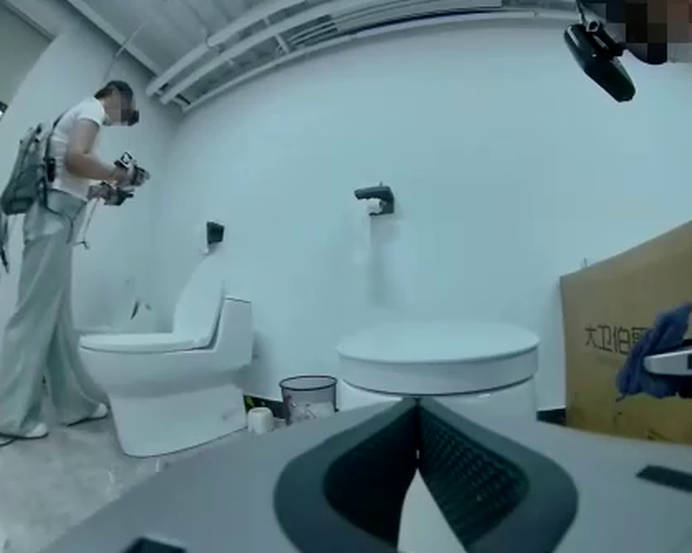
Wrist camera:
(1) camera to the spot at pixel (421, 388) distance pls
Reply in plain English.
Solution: Its depth is about 24.1 centimetres.
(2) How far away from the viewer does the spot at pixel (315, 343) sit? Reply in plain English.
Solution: Roughly 120.1 centimetres.
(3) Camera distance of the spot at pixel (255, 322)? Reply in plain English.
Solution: About 136.8 centimetres.
